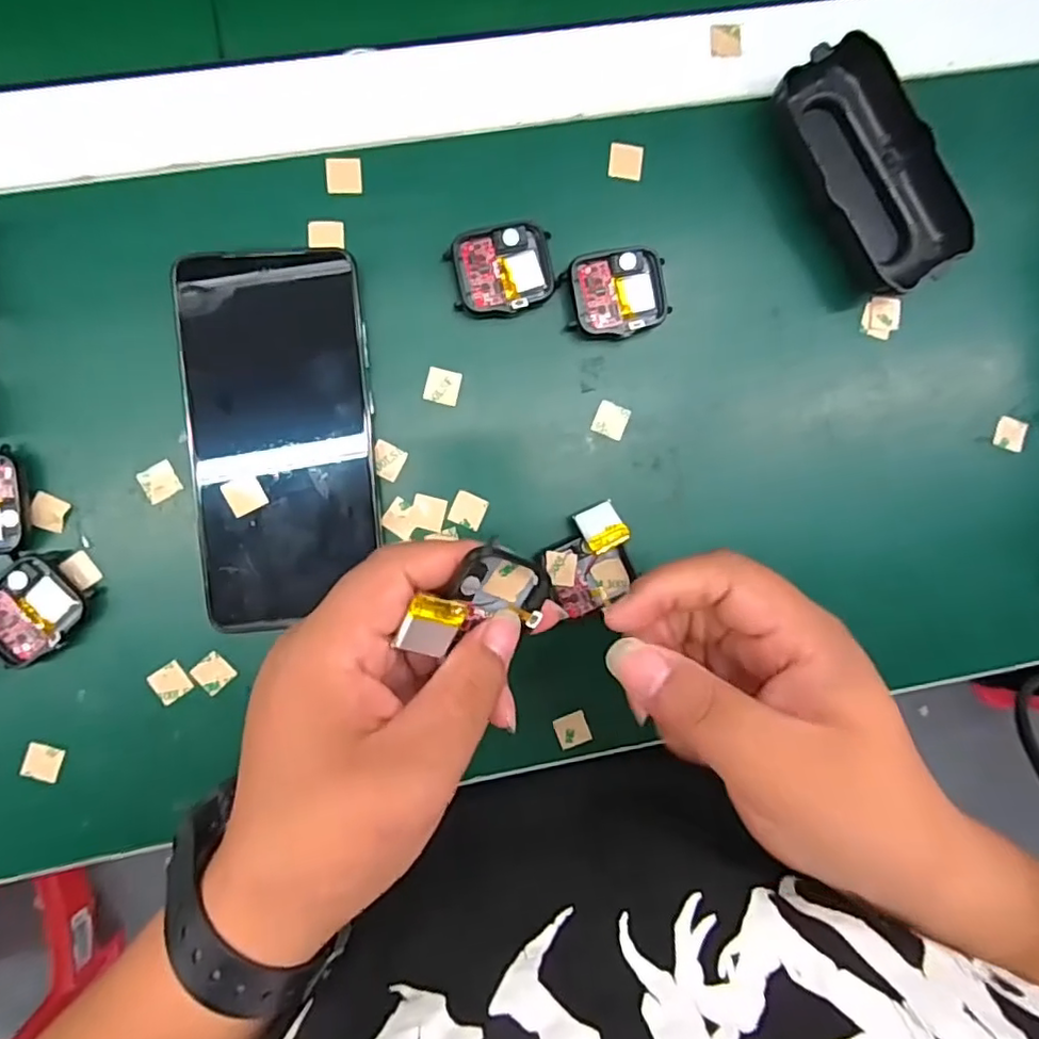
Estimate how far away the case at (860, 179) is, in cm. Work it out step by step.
Edge pixels: (814, 48), (939, 268)
Physical span parallel to the image plane: about 11.6 cm
Span in the image = sqrt((939 - 814)^2 + (268 - 48)^2) = 253 px
Focal length: about 640 px
Depth = focal length * physical span / span in the image = 640 * 11.6 / 253 = 29.3 cm
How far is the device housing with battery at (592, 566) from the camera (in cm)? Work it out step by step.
Edge pixels: (546, 573), (630, 532)
Physical span parallel to the image plane: about 4.3 cm
Span in the image = sqrt((630 - 546)^2 + (573 - 532)^2) = 93 px
Depth = focal length * physical span / span in the image = 640 * 4.3 / 93 = 29.6 cm
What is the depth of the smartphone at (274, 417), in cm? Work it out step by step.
Edge pixels: (262, 253), (299, 619)
Physical span parallel to the image plane: about 16.4 cm
Span in the image = sqrt((299 - 262)^2 + (619 - 253)^2) = 368 px
Depth = focal length * physical span / span in the image = 640 * 16.4 / 368 = 28.5 cm
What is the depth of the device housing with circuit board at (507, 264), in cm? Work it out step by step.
Edge pixels: (443, 258), (551, 258)
Physical span parallel to the image plane: about 4.9 cm
Span in the image = 551 - 443 = 108 px
Depth = focal length * physical span / span in the image = 640 * 4.9 / 108 = 29.0 cm
